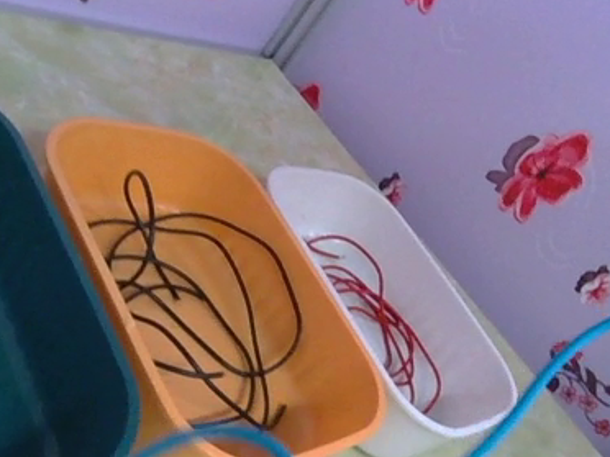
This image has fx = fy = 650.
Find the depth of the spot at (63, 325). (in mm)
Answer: 306mm
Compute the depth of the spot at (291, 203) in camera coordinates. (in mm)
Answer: 545mm
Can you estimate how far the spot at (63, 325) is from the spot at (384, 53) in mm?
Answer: 629mm
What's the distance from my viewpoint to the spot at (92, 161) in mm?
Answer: 415mm
